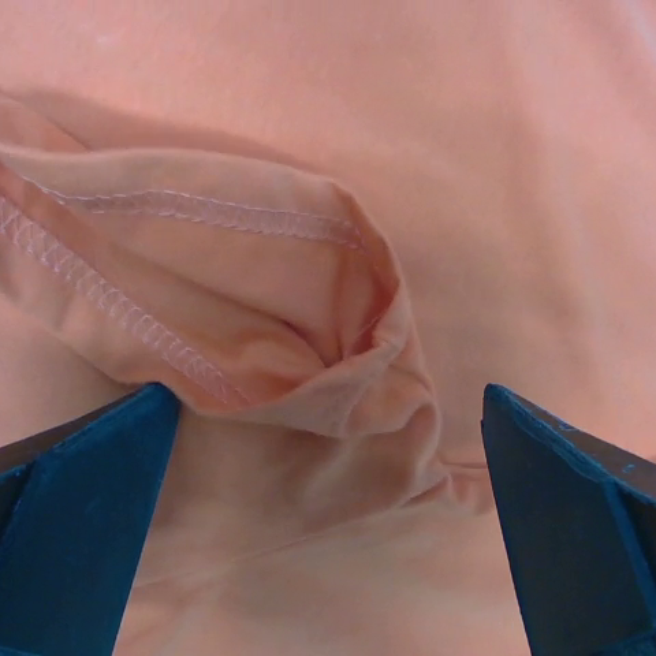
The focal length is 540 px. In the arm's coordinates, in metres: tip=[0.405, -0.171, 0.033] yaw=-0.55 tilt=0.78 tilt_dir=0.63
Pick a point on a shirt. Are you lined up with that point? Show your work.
Shirt: at (324, 356)
Spot straight below the gripper: (312, 382)
Offset right in the image ~ 0.007 m
Offset up in the image ~ 0.006 m
Image right, in the arm's axes = (cos(yaw), sin(yaw)) = (cos(-0.55), sin(-0.55)) = (0.853, -0.523)
Image up, in the arm's axes = (-sin(yaw), cos(yaw)) = (0.523, 0.853)
Move = offset right * image right + offset up * image up = 0.007 * (0.853, -0.523) + 0.006 * (0.523, 0.853) = (0.009, 0.001) m
Target = tip + move = (0.405, -0.171) + (0.009, 0.001) = (0.414, -0.170) m
Length of the move = sqrt(0.009**2 + 0.001**2) = 0.009 m
Lined up (within 0.02 m)? 0.009 < 0.02, so yes
